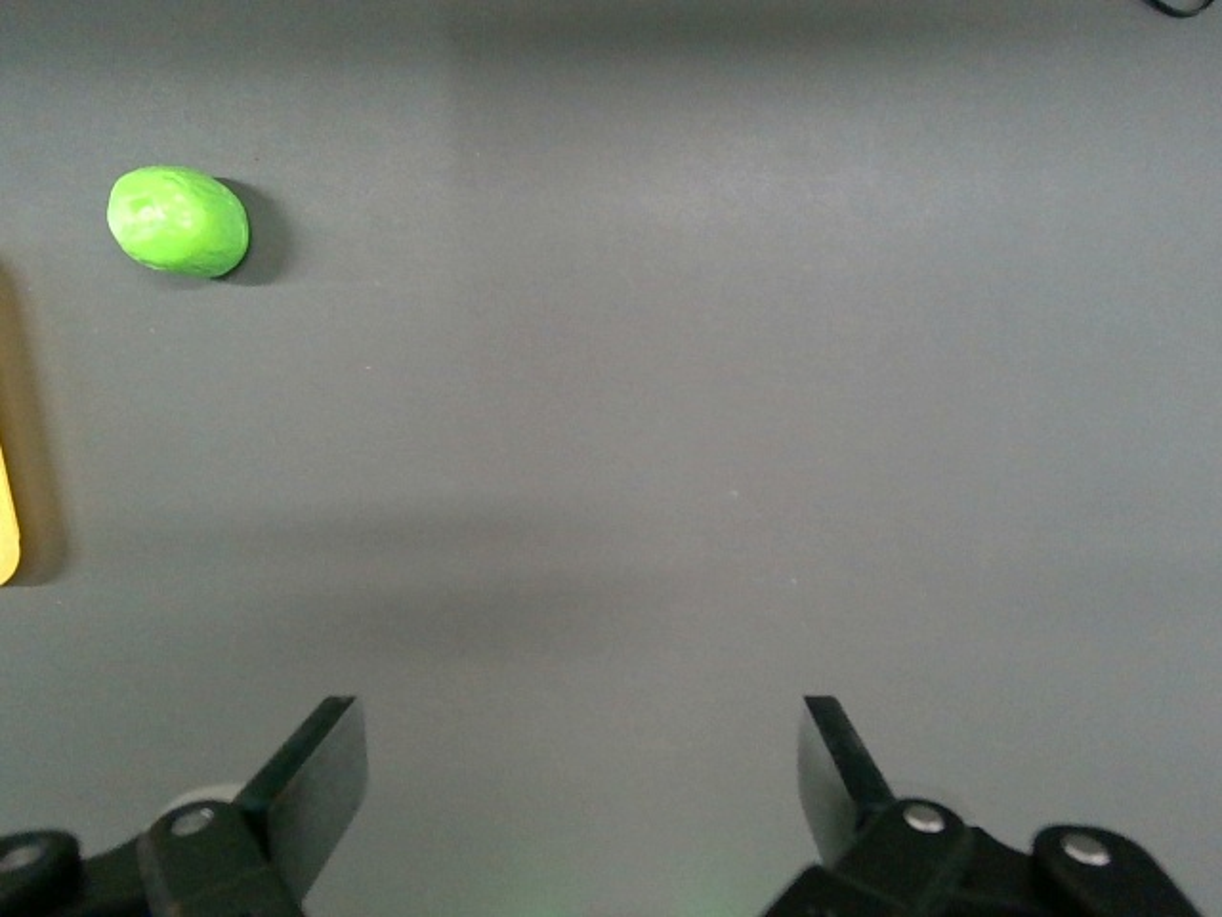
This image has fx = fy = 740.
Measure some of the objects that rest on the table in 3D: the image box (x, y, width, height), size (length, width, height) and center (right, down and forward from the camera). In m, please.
1. green lime: [107, 166, 143, 111]; [0.066, 0.065, 0.073]; [-0.285, -0.158, 0.500] m

